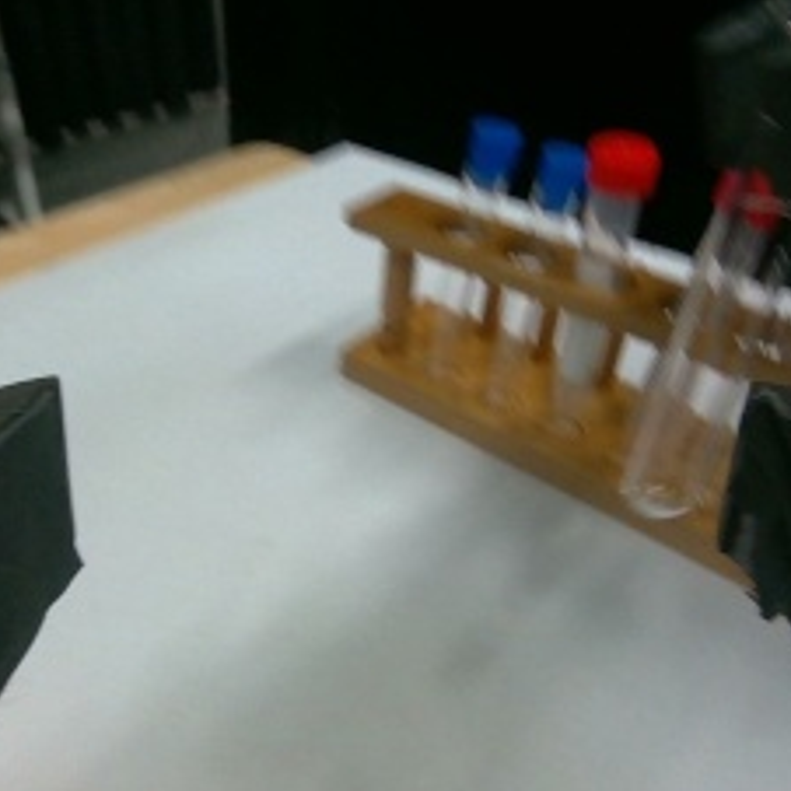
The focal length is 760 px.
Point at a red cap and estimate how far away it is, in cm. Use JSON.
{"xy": [621, 152], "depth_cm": 23.9}
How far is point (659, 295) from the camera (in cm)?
25.9
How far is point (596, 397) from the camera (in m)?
0.330
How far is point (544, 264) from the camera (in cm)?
28.3
